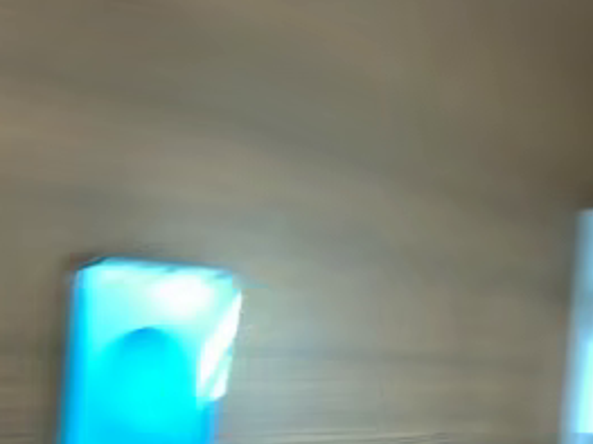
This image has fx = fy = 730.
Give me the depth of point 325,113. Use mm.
About 376 millimetres
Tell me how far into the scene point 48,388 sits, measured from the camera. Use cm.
About 27.2 centimetres
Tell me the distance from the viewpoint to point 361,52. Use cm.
About 39.5 centimetres
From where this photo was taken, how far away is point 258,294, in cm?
About 34.6 centimetres
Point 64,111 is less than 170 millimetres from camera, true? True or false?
False
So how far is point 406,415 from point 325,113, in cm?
About 18.1 centimetres
